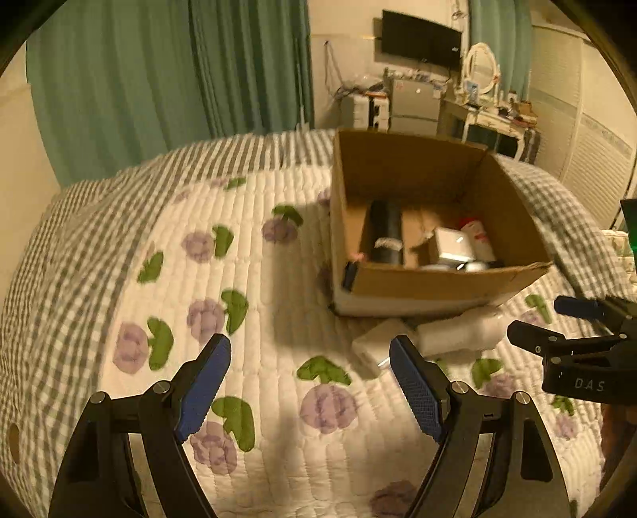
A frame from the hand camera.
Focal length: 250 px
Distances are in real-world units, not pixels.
Question: Say how far point (137, 294) is from point (239, 181). Answer in a sentence.
Answer: The distance is about 0.241m.

Question: Say how far point (311, 246) is from point (176, 135). Answer in a sentence.
Answer: The distance is about 1.558m.

Question: Say how far point (243, 345) is from point (250, 105). Answer in a sentence.
Answer: The distance is about 2.159m.

Question: does point (176, 135) exceed 2m in distance from the camera
Write 1 for yes and 0 for no.
Answer: 0

Question: Of point (243, 345) and point (239, 181), which sits deeper in the scene? Answer in a sentence.
Answer: The farther one is point (239, 181).

